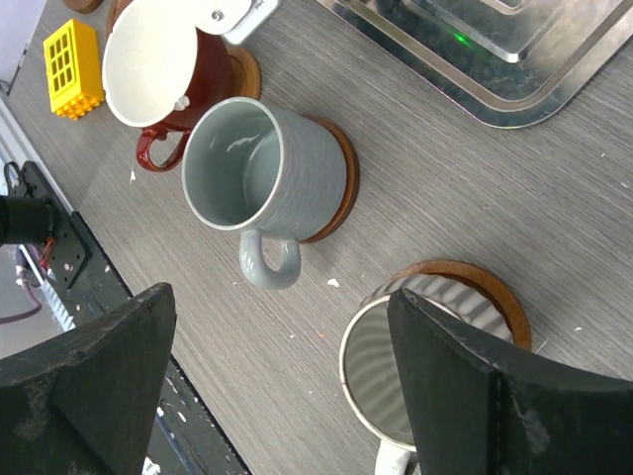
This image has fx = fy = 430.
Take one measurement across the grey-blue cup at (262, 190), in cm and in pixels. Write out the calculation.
Actual size ≈ 12.0 cm
Endpoints: (187, 146), (325, 227)
Size in the image = √((325 - 187)² + (227 - 146)²) = 160 px
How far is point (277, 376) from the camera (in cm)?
38.5
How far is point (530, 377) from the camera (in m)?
0.070
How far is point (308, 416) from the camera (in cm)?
36.7
